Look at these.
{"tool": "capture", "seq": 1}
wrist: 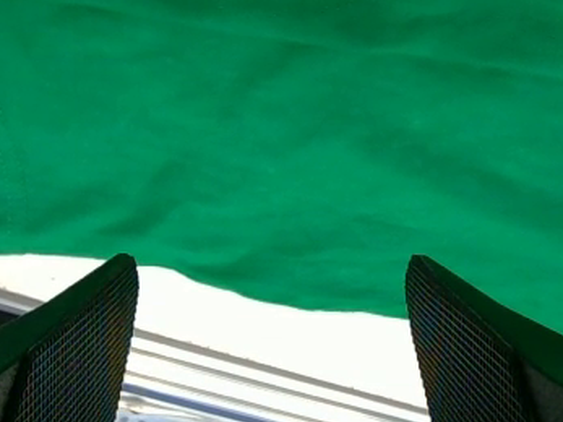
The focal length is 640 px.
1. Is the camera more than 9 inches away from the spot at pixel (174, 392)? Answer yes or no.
Yes.
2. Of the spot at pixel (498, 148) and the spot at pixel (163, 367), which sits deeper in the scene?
spot at pixel (163, 367)
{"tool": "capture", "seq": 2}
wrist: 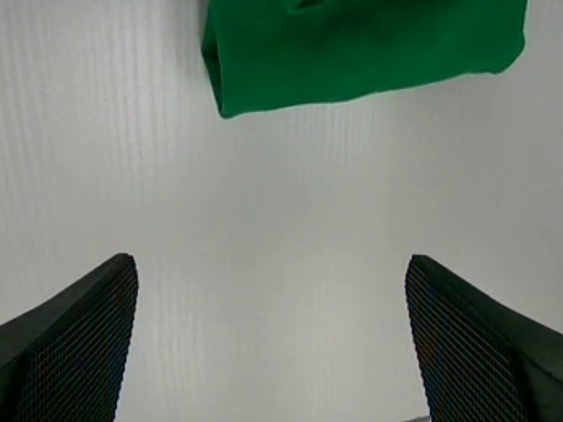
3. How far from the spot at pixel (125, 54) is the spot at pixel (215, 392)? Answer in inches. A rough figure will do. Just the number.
9
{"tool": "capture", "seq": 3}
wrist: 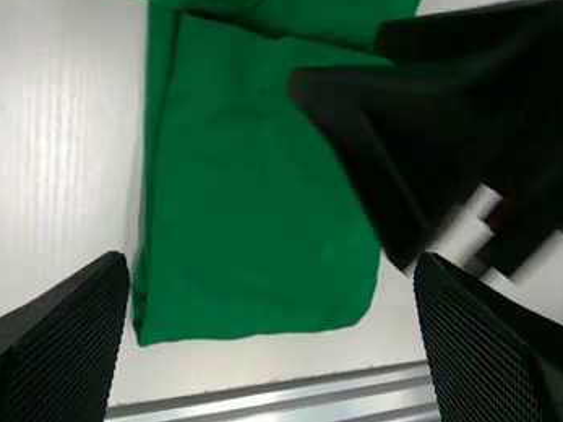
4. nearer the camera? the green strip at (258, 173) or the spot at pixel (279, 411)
green strip at (258, 173)
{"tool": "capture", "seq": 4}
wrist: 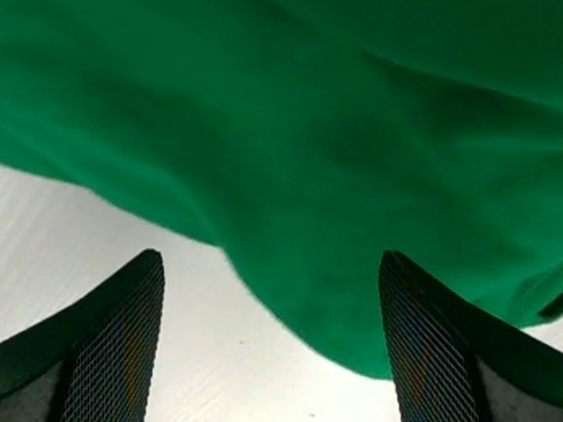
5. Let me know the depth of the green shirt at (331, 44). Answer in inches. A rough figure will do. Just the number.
6
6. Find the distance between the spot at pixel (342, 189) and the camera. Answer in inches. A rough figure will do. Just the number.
7
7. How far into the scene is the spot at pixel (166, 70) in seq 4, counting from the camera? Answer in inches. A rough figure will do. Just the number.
7
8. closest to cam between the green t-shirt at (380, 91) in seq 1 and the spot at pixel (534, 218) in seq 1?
green t-shirt at (380, 91) in seq 1
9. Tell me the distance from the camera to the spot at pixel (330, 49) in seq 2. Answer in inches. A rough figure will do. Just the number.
10
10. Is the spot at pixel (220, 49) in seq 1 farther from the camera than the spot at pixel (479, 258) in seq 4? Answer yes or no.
Yes.
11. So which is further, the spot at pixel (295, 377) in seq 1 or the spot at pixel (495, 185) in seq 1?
spot at pixel (295, 377) in seq 1
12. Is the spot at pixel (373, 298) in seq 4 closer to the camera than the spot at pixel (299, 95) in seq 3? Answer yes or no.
Yes.
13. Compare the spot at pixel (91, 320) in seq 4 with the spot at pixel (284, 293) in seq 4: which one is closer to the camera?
spot at pixel (91, 320) in seq 4
